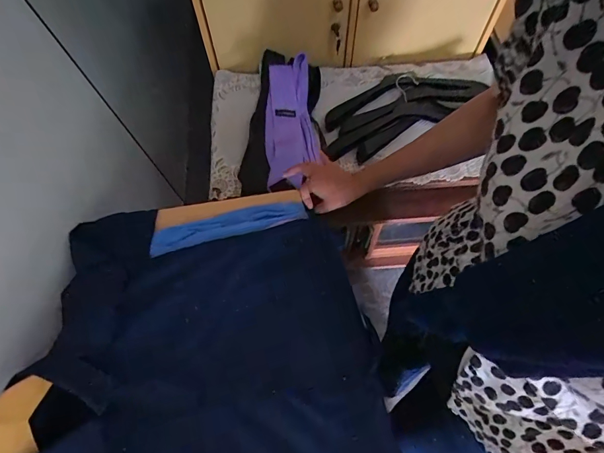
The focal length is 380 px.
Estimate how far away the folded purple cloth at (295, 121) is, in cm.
85.1
